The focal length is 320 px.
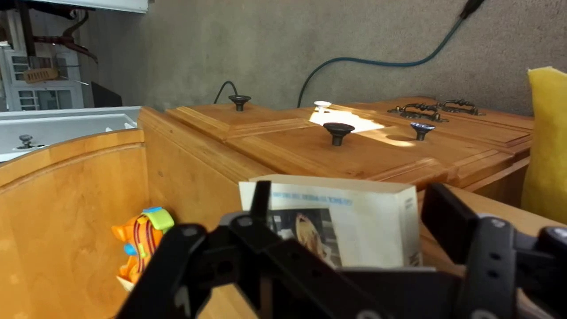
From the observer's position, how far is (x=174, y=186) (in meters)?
0.378

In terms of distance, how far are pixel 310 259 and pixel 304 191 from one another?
0.070 metres

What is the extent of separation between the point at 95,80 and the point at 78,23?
2.783 ft

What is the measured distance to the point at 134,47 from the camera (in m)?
3.206

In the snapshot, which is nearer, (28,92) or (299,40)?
(299,40)

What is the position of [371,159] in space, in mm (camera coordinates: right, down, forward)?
(73, -1, 278)

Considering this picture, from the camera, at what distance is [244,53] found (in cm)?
162.7

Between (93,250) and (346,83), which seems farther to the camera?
(346,83)

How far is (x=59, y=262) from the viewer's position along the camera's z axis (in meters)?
0.425

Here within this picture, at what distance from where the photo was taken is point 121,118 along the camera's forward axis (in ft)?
8.736

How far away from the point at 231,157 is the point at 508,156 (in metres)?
0.333

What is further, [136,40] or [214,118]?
[136,40]

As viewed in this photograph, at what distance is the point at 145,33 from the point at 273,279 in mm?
3264

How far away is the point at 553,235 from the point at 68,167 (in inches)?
18.15

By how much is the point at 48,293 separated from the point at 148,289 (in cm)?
46.2

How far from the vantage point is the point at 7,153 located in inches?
67.32

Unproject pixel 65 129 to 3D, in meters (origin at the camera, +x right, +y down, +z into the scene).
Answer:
(-1.513, -0.214, 2.236)

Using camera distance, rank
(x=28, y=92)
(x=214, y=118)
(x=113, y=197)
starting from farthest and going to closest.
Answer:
(x=28, y=92) → (x=113, y=197) → (x=214, y=118)

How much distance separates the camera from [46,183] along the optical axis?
1.280 ft

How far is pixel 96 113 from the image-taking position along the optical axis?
2.794 meters

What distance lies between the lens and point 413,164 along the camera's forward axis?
0.917 ft

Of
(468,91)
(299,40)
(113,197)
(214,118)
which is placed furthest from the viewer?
(299,40)

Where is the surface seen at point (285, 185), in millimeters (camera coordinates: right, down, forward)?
(0, 13, 168)
